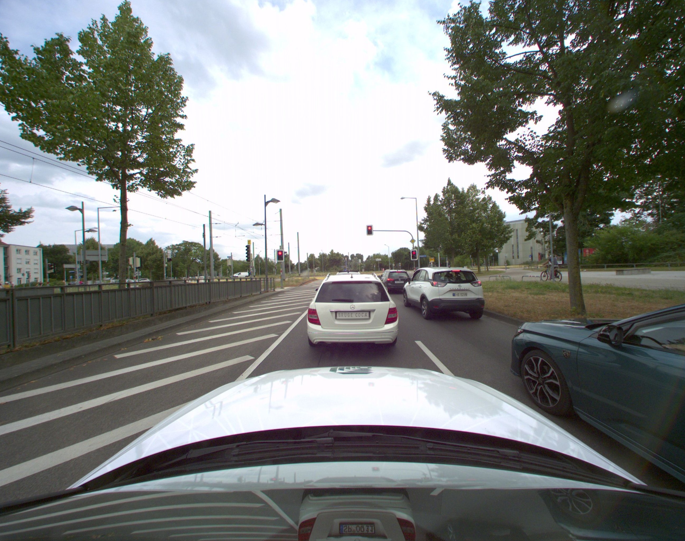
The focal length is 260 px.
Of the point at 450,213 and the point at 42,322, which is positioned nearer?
the point at 42,322

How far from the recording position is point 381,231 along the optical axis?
24.3 meters

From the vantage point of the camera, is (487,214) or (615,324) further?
(487,214)

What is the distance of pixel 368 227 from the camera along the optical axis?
24.2m

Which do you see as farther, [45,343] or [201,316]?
[201,316]

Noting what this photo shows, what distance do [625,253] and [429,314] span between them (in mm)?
48564

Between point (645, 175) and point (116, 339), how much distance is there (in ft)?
40.1

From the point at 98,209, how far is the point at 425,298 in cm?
3837

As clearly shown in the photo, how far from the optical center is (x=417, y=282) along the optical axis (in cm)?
872

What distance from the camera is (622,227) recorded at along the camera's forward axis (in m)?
35.1

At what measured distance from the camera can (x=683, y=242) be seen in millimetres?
32042

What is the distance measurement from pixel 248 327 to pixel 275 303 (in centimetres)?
501

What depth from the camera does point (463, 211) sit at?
32081mm

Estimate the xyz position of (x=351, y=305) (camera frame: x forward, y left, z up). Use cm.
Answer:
(439, -15, -59)

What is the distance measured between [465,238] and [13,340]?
3144cm

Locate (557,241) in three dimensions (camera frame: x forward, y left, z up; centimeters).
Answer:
(4858, -4139, 548)

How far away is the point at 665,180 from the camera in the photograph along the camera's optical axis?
5.54 metres

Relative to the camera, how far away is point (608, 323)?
216 cm

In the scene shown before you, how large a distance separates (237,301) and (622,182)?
14452mm

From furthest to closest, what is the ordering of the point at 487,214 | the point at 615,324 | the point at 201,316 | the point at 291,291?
1. the point at 487,214
2. the point at 291,291
3. the point at 201,316
4. the point at 615,324

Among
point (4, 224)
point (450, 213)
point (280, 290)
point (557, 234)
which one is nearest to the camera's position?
point (280, 290)

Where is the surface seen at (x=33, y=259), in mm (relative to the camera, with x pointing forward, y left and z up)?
(79486, 93535, 3249)

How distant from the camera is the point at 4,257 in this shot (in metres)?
70.6
